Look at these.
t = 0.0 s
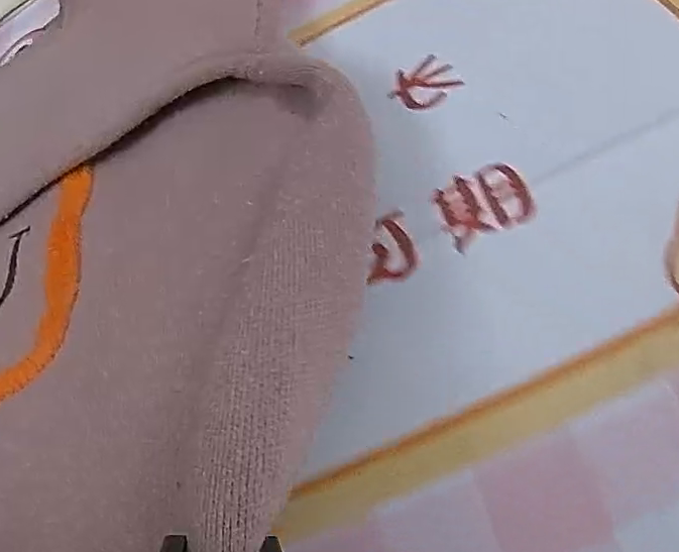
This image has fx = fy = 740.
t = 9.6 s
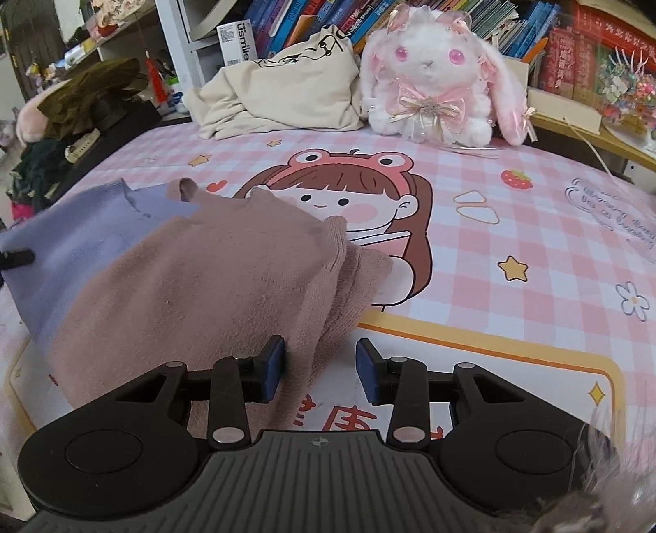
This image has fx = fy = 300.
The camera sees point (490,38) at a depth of thirty-one centimetres.
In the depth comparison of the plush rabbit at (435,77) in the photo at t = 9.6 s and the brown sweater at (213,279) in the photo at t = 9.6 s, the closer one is the brown sweater.
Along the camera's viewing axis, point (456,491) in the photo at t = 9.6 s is four centimetres out.
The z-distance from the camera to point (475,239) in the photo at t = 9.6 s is twenty-two centimetres.
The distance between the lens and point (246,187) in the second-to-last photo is twenty-three centimetres.
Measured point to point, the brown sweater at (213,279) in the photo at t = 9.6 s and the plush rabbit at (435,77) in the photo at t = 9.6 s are thirty centimetres apart.
